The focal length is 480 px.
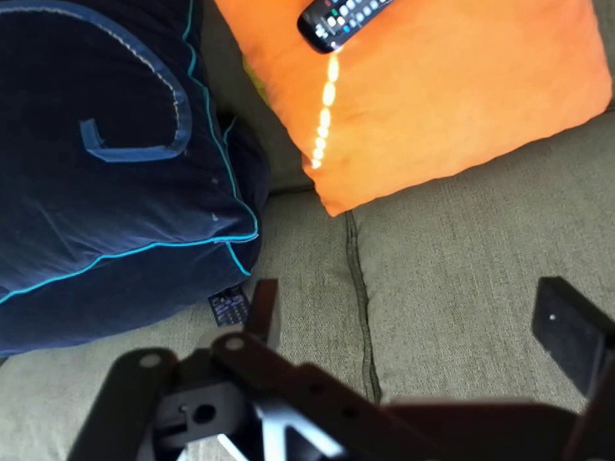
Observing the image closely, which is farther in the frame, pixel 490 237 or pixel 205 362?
pixel 490 237

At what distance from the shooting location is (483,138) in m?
0.545

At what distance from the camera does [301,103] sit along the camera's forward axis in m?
0.543

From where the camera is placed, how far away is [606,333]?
12.3 cm

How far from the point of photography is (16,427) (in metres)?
0.716

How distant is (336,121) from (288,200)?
11.15 inches

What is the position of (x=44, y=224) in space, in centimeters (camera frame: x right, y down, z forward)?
(-28.0, -0.7, 51.5)

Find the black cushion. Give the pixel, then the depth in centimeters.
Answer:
[65,191], 49.9 centimeters

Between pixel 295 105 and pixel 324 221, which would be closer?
pixel 295 105

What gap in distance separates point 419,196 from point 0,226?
0.532m

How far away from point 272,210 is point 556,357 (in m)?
0.662

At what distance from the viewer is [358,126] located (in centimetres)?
54.2

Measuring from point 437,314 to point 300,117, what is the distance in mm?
309

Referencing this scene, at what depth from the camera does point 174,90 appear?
0.536 meters

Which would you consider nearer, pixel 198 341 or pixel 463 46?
pixel 463 46

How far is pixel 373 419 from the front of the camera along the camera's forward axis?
0.082 m

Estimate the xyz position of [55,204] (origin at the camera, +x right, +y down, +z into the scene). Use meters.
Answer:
(-0.263, -0.027, 0.504)

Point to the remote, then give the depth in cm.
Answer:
(229, 306), 64.5 cm

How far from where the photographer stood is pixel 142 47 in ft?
1.772
